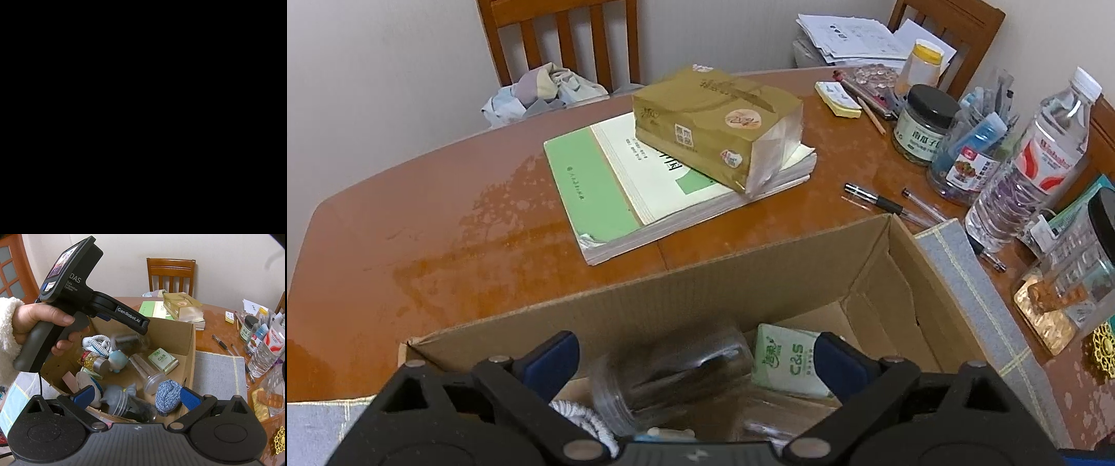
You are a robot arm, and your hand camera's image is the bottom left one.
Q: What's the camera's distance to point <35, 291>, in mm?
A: ~1325 millimeters.
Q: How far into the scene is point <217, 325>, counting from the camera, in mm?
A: ~414 millimeters.
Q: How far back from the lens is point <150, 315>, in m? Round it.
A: ~0.45 meters.
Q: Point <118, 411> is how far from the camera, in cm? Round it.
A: ~19 centimeters.
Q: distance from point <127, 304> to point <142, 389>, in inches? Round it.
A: ~17 inches.
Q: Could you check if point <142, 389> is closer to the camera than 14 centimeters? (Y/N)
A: N.
